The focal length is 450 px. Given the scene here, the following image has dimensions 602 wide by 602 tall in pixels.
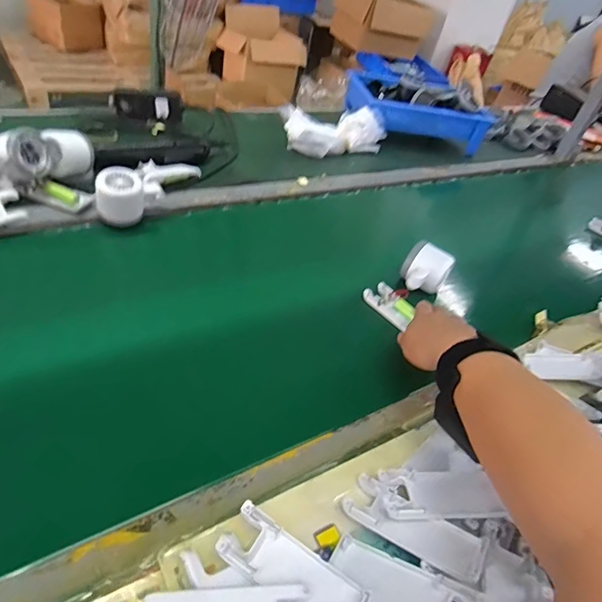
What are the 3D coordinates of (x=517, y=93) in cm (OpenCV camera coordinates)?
(104.3, -99.6, 217.6)

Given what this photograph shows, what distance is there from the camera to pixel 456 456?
406 millimetres

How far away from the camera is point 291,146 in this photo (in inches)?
35.00

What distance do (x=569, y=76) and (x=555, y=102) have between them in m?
0.50

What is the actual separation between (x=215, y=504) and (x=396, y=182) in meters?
0.69

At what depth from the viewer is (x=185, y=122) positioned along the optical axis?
859 millimetres

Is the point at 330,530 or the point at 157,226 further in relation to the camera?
the point at 157,226

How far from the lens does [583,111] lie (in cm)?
111.3

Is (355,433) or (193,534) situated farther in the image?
(355,433)

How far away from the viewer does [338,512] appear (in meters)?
0.37

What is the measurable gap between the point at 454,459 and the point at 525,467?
14.0 cm

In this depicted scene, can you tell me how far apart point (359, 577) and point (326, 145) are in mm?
734

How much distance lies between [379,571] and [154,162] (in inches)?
24.86

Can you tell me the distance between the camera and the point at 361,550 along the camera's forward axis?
1.120 feet

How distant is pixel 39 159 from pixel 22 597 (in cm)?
50.9

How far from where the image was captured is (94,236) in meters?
0.59

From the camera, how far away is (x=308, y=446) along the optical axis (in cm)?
41.0

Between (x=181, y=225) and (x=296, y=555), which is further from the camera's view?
(x=181, y=225)

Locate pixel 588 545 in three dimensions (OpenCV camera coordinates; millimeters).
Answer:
(136, 115, 214)

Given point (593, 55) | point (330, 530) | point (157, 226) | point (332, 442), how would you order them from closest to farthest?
1. point (330, 530)
2. point (332, 442)
3. point (157, 226)
4. point (593, 55)

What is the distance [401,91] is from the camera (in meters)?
1.02

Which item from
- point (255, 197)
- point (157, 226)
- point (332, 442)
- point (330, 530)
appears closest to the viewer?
point (330, 530)

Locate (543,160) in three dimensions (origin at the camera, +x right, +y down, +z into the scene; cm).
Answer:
(61.5, -35.7, 114.7)
